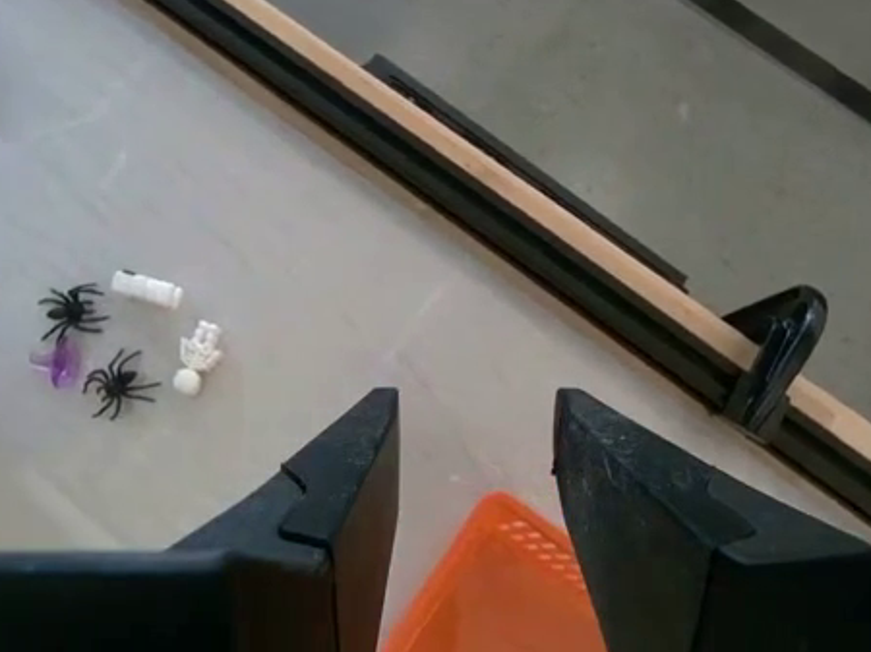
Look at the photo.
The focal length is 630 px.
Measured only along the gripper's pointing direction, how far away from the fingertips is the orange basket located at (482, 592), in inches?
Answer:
4.8
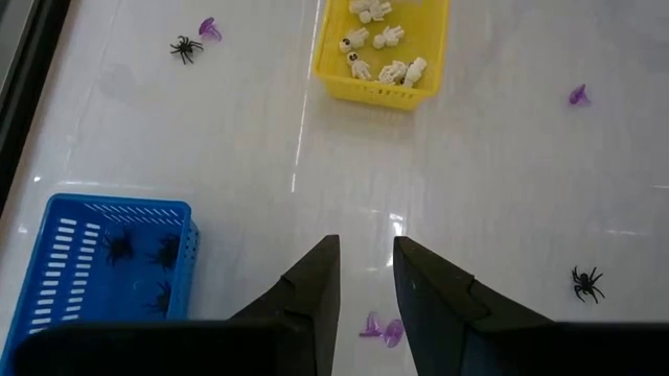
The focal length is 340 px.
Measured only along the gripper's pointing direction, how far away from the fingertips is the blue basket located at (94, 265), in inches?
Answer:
6.3
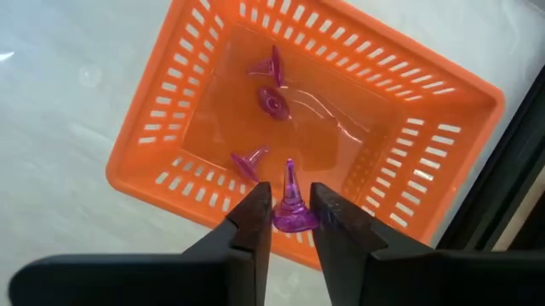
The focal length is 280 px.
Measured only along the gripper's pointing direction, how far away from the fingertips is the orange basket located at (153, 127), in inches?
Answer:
1.3
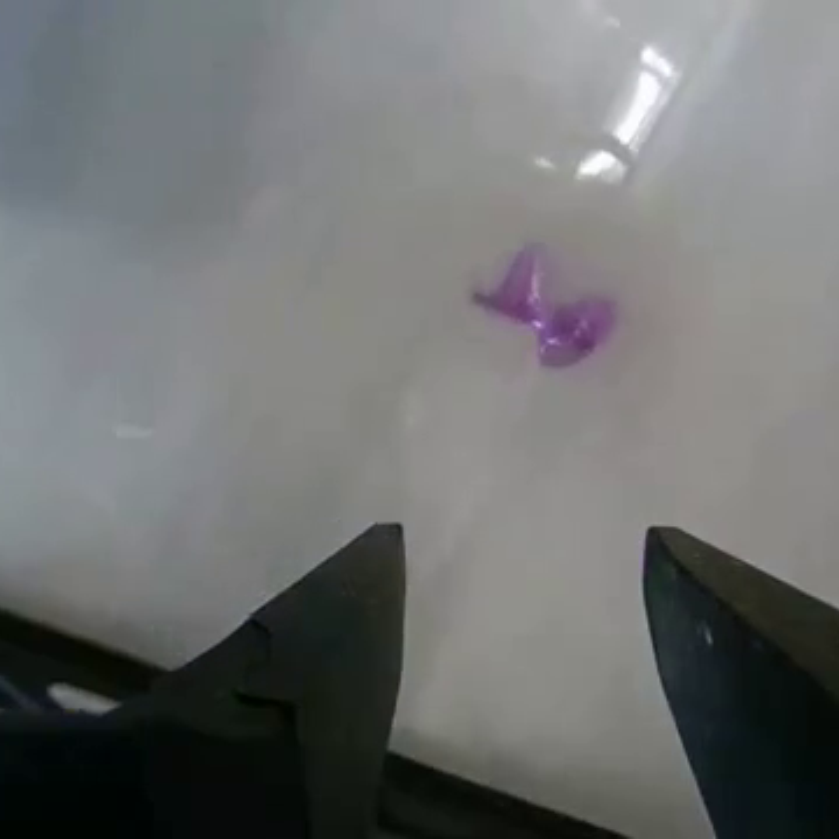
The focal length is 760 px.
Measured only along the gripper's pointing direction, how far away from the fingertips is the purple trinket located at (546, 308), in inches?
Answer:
4.4
